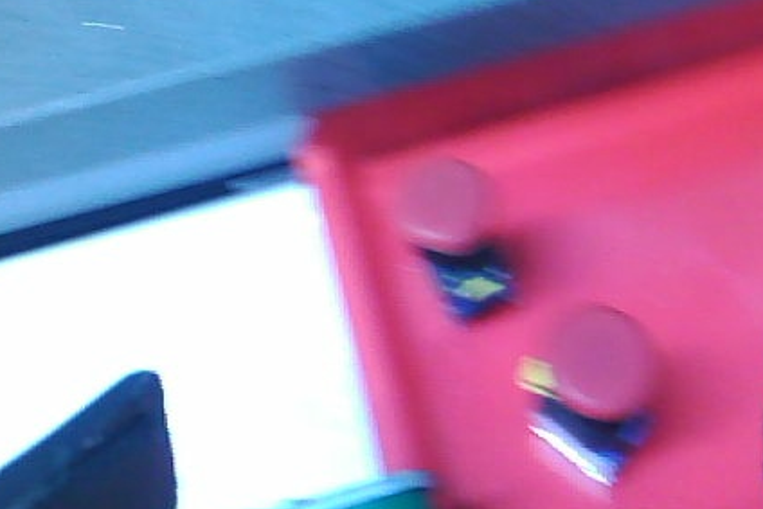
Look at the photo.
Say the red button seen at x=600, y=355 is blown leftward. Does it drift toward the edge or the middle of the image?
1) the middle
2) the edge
1
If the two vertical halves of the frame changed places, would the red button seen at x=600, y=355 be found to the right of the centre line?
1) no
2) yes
1
